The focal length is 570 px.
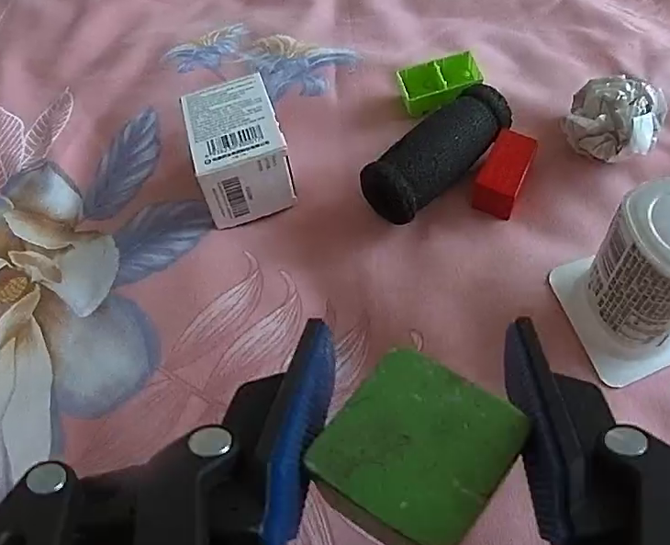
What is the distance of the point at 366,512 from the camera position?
0.280 feet

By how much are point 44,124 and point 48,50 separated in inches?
3.86

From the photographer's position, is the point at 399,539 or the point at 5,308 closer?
the point at 399,539

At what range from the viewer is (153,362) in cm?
23.9

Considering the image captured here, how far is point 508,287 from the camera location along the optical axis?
0.24m

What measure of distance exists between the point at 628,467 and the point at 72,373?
238 millimetres

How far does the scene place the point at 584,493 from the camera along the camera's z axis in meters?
0.07

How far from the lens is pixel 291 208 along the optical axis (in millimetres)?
283

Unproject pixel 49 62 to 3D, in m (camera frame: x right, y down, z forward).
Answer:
(-0.233, -0.154, 0.382)

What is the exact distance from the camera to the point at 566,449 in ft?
0.26

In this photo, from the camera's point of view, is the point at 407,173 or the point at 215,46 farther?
the point at 215,46

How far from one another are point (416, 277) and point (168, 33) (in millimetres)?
265

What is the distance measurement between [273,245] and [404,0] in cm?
21.1

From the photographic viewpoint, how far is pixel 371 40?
13.22 inches

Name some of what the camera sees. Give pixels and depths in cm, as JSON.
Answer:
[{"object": "yogurt cup", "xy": [662, 263], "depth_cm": 16.7}, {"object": "white box", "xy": [240, 162], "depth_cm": 24.6}, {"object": "crumpled paper ball", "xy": [616, 118], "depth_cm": 24.1}, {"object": "black foam roller", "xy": [437, 166], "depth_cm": 25.2}, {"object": "green sponge block", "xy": [418, 456], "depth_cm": 8.9}, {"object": "green tray", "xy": [441, 81], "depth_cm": 28.7}]

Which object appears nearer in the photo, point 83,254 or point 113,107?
point 83,254

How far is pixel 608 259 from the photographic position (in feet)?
0.64

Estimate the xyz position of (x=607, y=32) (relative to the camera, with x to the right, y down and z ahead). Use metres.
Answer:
(0.179, -0.157, 0.317)
